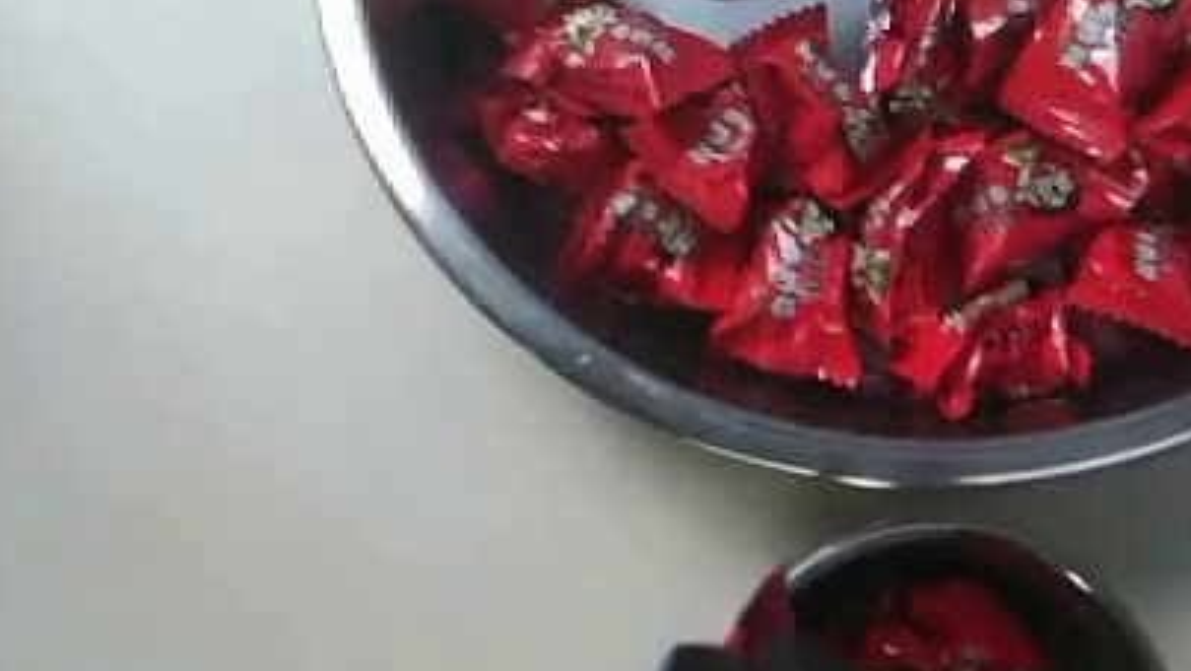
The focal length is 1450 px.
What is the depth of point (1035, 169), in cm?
26.4
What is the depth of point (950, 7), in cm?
27.8
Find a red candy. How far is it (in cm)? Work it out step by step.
Position in the image: (787, 320)
Opposite edges: (779, 373), (847, 235)
Apparent size = √((847 - 779)² + (373 - 235)²) = 154 px
Real size ≈ 2.9 cm
Distance from the camera = focal length × real size / apparent size = 1450 × 2.9 / 154 = 27.3 cm
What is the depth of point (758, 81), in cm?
26.8
